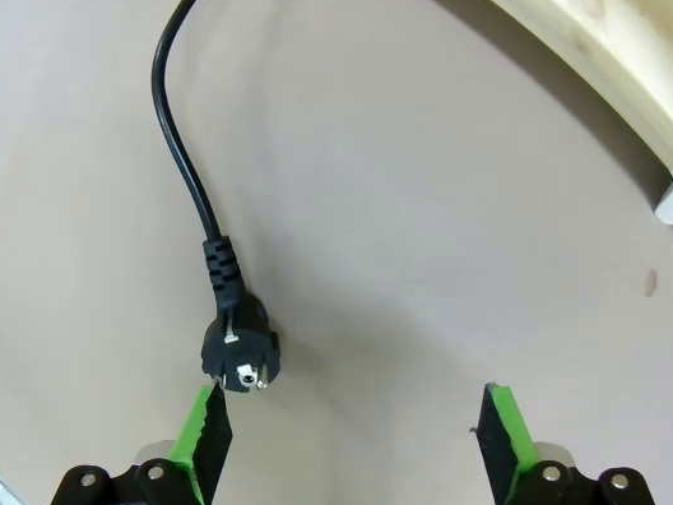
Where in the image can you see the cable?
(175, 142)

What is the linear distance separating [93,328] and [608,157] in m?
0.306

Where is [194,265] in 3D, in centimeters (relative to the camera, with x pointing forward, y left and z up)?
(22.6, 7.2, -0.7)

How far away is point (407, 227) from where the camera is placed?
0.229m

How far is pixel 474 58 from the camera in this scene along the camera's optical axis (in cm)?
23.1

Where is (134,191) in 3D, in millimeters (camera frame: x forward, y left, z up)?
(226, 106, 32)

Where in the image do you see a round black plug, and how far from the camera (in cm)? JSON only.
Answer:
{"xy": [238, 356], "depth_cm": 19.1}

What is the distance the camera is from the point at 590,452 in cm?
23.1

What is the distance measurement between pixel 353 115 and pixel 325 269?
0.262 feet

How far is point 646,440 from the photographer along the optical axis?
0.762 feet

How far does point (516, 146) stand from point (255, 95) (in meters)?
0.141

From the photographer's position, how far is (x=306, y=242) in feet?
0.748

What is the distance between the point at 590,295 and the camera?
23.2 cm

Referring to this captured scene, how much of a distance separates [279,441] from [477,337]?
0.117m

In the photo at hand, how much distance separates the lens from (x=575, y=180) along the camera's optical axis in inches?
9.15

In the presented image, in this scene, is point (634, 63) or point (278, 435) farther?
point (278, 435)

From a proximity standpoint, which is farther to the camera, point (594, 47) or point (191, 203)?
point (191, 203)

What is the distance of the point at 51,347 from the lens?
223 millimetres
